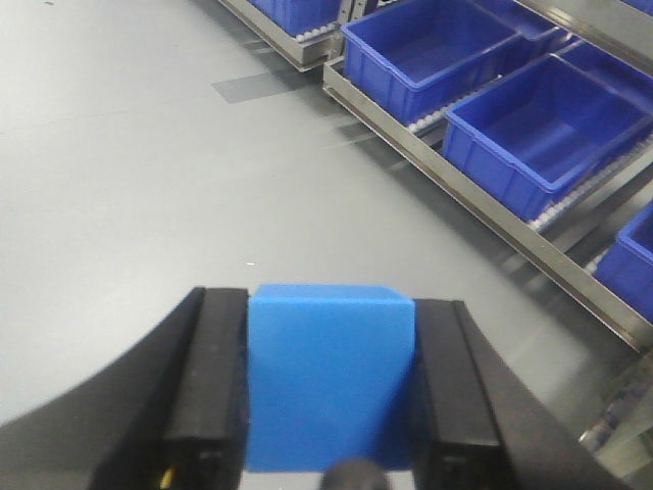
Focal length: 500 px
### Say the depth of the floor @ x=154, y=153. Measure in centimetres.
Its depth is about 151.4 centimetres.

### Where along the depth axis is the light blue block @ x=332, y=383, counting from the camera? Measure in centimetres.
About 11.1 centimetres from the camera.

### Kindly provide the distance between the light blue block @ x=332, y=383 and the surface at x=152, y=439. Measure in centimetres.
About 4.5 centimetres.

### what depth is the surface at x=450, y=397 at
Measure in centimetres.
It's about 8.9 centimetres away.

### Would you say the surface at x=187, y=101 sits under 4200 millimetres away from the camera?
yes

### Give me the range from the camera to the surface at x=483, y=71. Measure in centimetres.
Somewhere near 154.1 centimetres.

